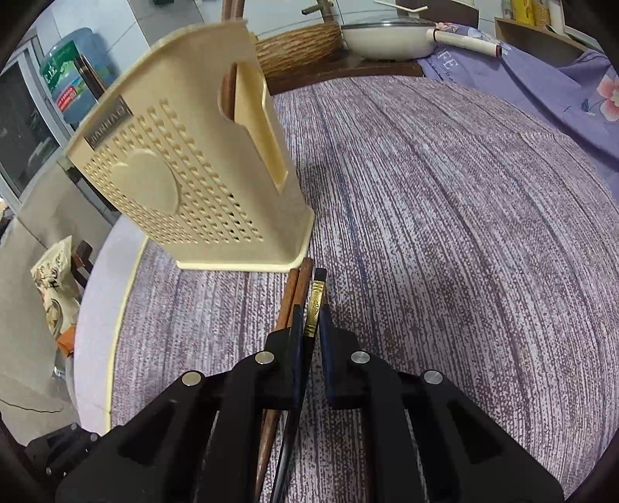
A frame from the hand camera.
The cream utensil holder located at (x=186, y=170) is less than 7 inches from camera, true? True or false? True
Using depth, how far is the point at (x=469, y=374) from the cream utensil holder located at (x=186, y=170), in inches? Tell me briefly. Around 7.1 inches.
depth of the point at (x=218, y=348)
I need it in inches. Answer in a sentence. It's 5.8 inches away.
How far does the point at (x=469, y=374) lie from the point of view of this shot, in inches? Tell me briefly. Roughly 3.7 inches from the viewpoint.
